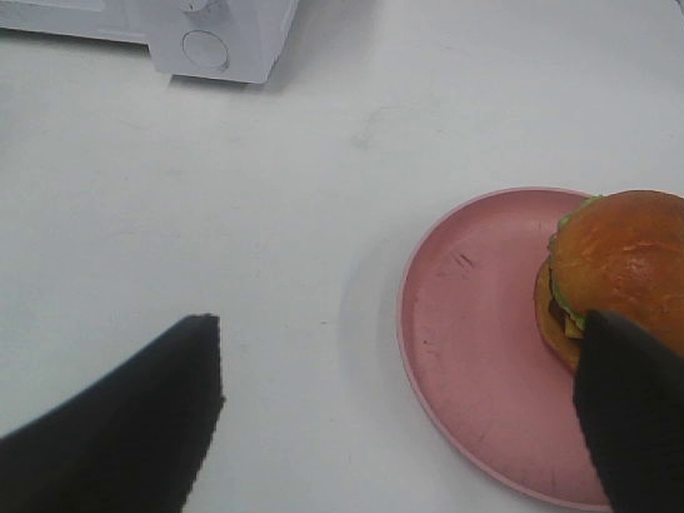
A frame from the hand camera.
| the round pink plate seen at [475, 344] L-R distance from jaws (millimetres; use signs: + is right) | 52 |
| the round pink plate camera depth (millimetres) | 390 |
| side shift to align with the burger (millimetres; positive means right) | 133 |
